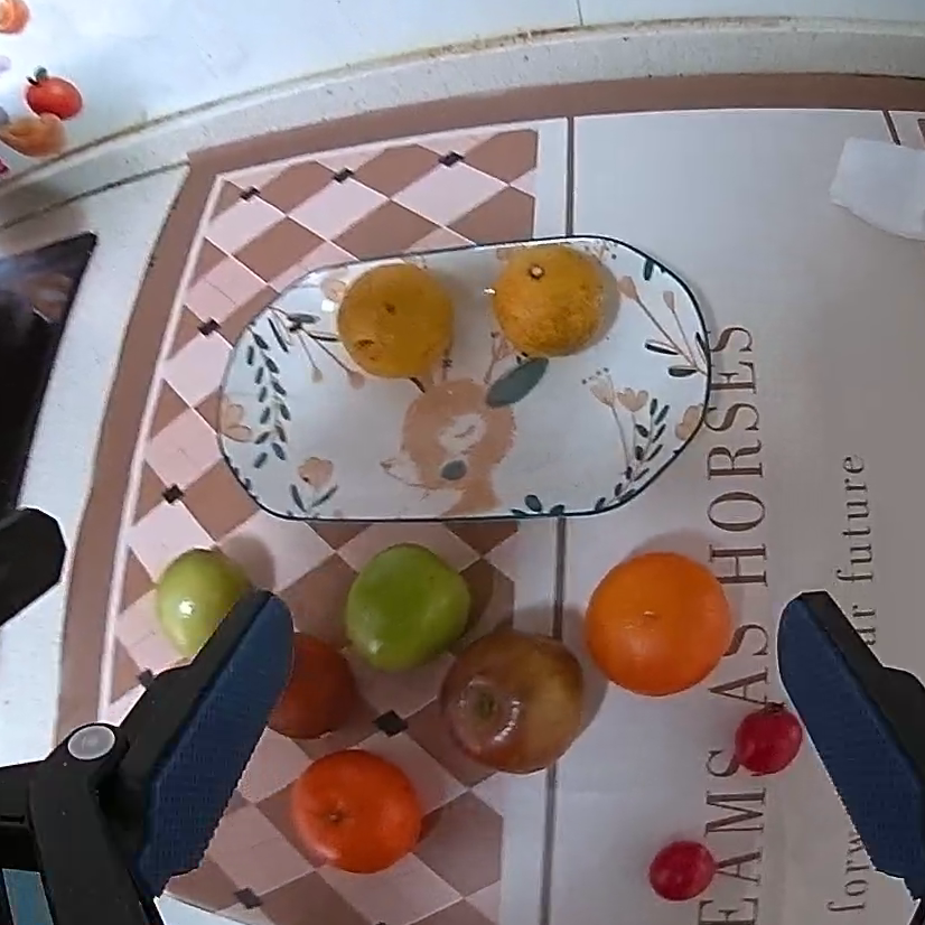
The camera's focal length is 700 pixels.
From the camera's viewpoint, should the orange at 659,613 be moved right or left to close the sideways gap to the white tissue?
Right.
Suppose someone at the camera is told the white tissue is rightward of the orange at 659,613. Were they told the truth?
Yes.
